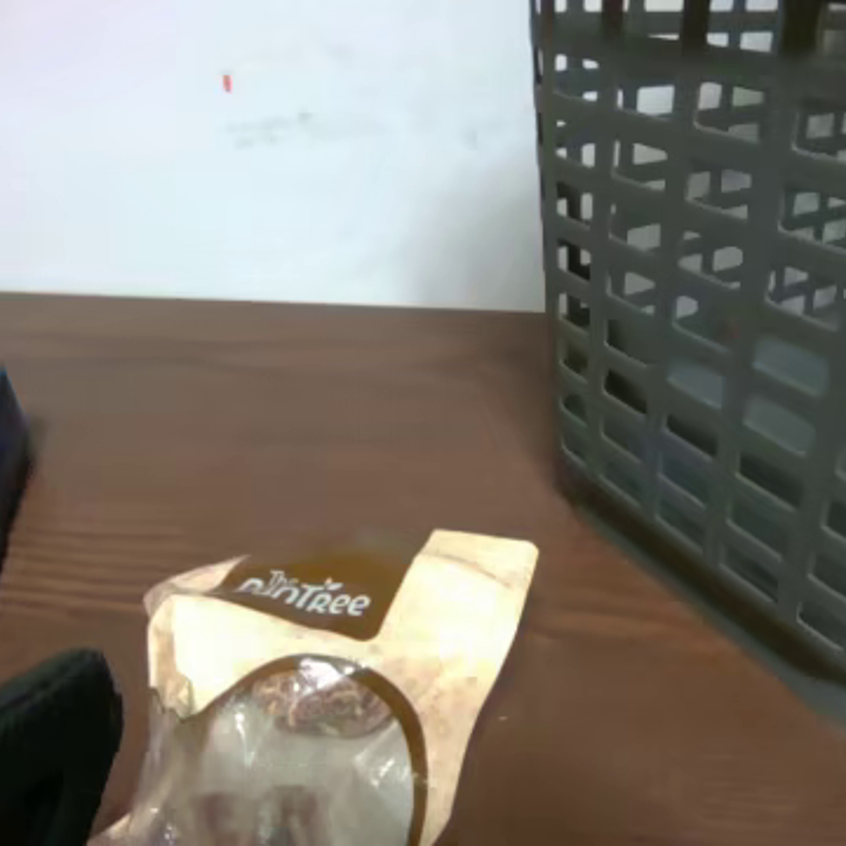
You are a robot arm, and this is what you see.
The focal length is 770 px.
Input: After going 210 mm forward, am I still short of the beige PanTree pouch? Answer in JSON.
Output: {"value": false}
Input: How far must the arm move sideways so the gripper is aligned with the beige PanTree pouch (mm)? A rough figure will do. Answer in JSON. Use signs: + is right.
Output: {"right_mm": -52}
